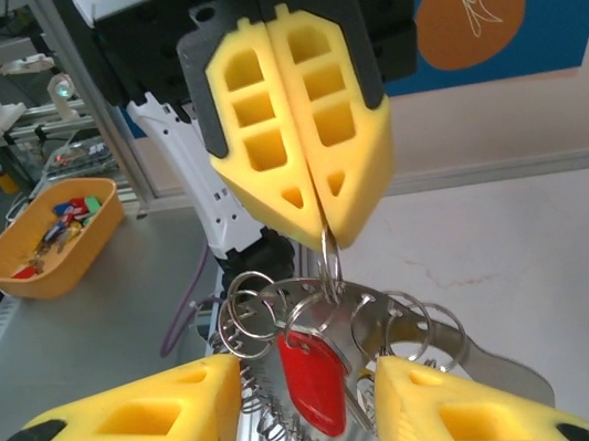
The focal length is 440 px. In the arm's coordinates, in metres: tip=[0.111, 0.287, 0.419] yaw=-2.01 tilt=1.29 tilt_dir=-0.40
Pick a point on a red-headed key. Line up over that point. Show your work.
Red-headed key: pixel (312, 380)
Going straight down, the gripper lands: below the picture
Offset right in the picture ≈ -0.003 m
Offset up in the picture ≈ 0.014 m
Picture right, in the arm's axes = (cos(yaw), sin(yaw)) = (cos(-2.01), sin(-2.01)) = (-0.425, -0.905)
Picture up, in the arm's axes = (-sin(yaw), cos(yaw)) = (0.905, -0.425)
Move = offset right × picture right + offset up × picture up = -0.003 × (-0.425, -0.905) + 0.014 × (0.905, -0.425) = (0.014, -0.003) m
New position = tip + move = (0.111, 0.287) + (0.014, -0.003) = (0.125, 0.284) m
Distance to move = √(0.014² + (-0.003)²) = 0.014 m
Lined up already (within 0.02 m)? 0.014 < 0.02, so yes
